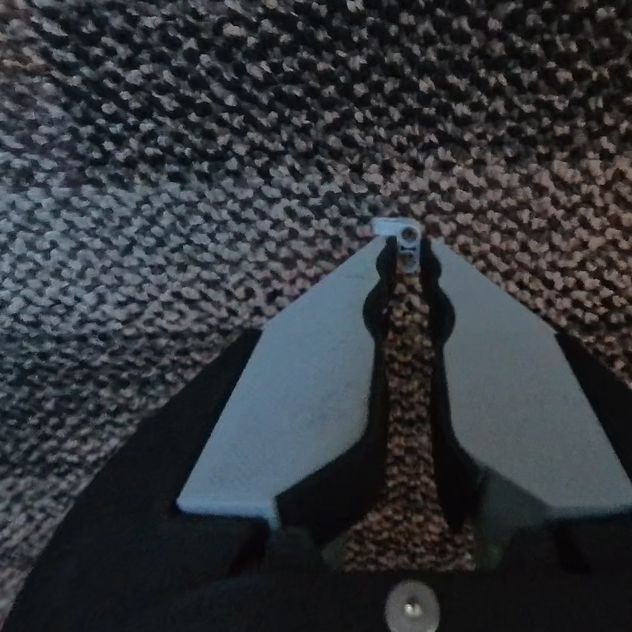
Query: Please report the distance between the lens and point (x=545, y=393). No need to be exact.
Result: 8 cm
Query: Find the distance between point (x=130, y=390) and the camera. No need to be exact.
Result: 23 cm
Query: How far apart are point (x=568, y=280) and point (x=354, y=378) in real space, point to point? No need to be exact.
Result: 11 cm
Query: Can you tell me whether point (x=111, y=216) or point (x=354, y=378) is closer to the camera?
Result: point (x=354, y=378)
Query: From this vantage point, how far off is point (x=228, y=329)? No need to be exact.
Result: 20 cm
